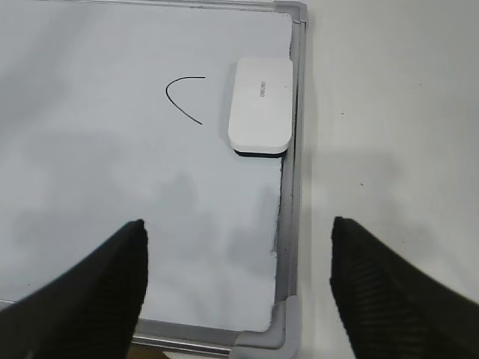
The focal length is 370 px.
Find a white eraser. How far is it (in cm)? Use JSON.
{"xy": [260, 129], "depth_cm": 34.8}
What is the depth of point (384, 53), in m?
0.457
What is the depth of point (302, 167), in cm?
36.0
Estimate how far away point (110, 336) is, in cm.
8.9
